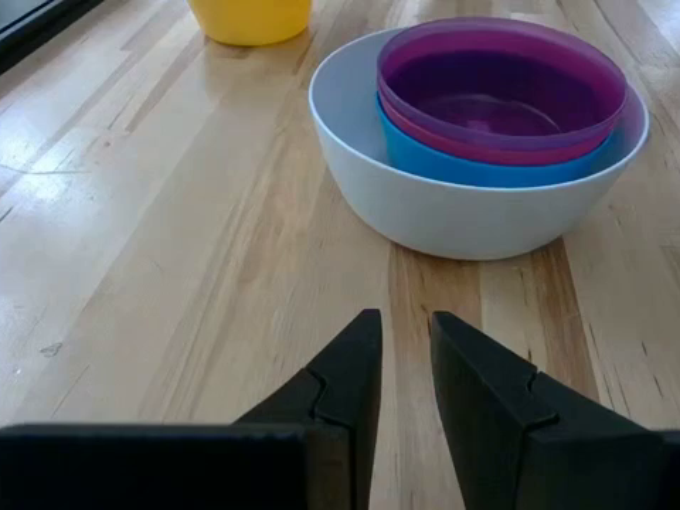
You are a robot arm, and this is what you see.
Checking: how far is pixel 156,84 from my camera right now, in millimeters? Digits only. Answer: 363
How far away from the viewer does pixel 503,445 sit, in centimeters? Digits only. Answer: 6.4
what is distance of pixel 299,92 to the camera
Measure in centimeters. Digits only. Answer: 34.4
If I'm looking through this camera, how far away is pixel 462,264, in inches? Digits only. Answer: 8.7
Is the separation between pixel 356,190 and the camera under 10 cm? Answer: no
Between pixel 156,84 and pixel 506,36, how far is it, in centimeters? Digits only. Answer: 25.9
